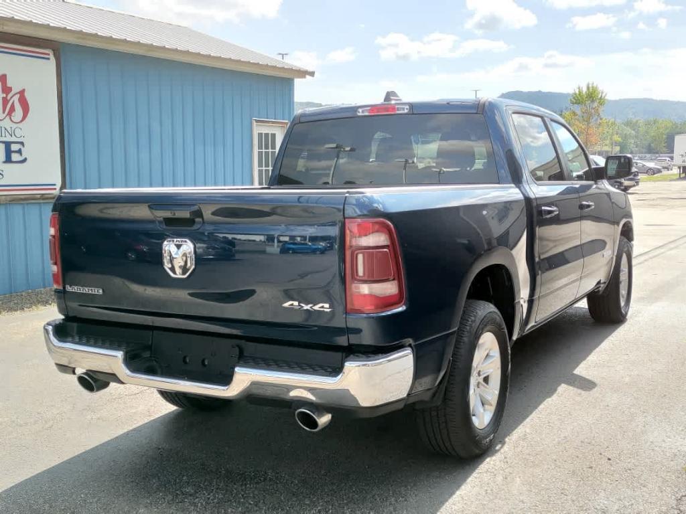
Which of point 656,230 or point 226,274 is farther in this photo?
point 656,230

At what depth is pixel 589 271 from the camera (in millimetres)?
5332

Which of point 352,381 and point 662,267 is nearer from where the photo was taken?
point 352,381

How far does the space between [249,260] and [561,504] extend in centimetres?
178

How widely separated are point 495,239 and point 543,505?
1324mm

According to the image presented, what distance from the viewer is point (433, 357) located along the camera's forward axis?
3059 mm

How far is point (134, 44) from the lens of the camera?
9.38m

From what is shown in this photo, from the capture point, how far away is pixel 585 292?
5426 mm

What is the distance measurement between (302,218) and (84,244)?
1.24m

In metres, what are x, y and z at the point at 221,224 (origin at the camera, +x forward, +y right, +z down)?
(2.98, -0.53, -0.14)

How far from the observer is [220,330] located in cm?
304

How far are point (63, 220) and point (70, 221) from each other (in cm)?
4

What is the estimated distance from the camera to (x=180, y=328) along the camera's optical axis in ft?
10.4

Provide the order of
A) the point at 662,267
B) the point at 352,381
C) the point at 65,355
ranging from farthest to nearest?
the point at 662,267, the point at 65,355, the point at 352,381

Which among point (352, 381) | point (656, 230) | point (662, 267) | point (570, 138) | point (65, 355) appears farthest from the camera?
point (656, 230)

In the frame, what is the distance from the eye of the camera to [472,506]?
3102 millimetres

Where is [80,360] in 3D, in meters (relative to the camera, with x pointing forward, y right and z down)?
(3.30, -1.26, 0.50)

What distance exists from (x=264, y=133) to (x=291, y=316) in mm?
10079

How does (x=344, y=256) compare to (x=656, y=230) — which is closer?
(x=344, y=256)

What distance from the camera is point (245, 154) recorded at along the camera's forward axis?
12.0 metres

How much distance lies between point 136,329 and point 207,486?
0.83 metres

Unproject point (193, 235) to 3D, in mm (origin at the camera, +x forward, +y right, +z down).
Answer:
(3049, -662, -93)

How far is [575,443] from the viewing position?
379 cm
